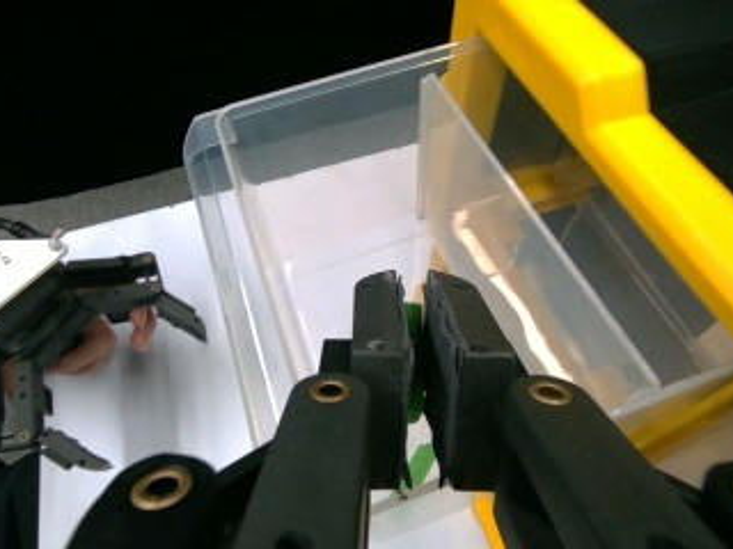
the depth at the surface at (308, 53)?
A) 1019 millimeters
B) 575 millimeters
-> A
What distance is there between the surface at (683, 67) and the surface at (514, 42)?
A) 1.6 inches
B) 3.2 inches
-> A
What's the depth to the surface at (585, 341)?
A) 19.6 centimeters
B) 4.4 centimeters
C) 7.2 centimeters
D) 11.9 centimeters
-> D
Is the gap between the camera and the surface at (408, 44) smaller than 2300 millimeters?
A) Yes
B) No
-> A
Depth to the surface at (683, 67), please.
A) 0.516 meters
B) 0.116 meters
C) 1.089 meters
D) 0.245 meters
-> B
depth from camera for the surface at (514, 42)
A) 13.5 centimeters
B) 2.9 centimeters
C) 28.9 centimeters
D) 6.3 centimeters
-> A
